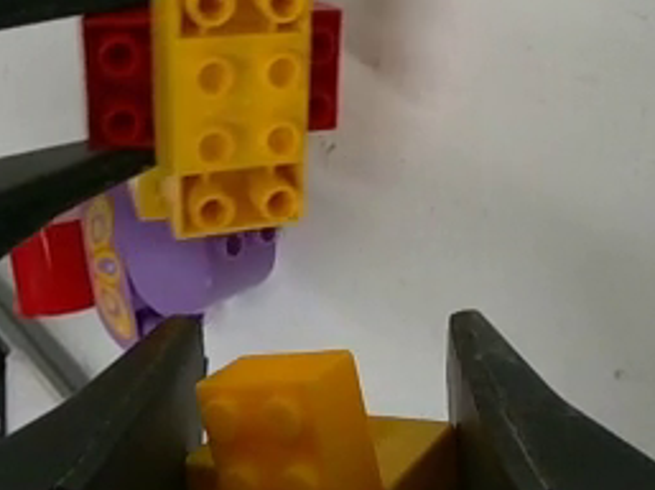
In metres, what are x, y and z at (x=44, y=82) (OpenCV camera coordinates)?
(-0.121, -0.070, 0.435)

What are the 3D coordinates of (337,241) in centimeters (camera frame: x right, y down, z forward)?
(0.3, -0.1, 30.6)

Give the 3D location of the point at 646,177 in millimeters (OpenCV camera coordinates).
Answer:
(70, -15, 219)

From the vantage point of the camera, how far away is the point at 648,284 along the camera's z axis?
0.741 feet

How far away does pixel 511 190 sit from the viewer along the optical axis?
0.818 feet

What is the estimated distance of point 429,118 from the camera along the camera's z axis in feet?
0.868

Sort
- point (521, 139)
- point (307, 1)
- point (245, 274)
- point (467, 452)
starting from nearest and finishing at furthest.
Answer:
point (467, 452), point (307, 1), point (521, 139), point (245, 274)

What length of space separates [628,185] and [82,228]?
20.0 centimetres

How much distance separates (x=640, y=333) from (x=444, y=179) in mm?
66

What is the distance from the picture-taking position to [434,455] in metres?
0.128

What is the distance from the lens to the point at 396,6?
0.864ft

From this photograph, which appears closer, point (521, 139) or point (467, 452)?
point (467, 452)

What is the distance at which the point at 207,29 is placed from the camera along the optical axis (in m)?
0.215

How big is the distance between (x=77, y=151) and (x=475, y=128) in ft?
0.321

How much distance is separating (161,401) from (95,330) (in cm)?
35.5

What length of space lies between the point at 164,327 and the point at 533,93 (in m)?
0.130

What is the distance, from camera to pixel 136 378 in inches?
4.52

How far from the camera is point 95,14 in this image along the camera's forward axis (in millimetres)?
230

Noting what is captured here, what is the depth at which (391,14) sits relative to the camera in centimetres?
26.5

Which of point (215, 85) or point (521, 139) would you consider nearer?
point (215, 85)

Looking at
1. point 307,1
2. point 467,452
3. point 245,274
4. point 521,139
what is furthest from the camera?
point 245,274

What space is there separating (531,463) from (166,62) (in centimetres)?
15.0
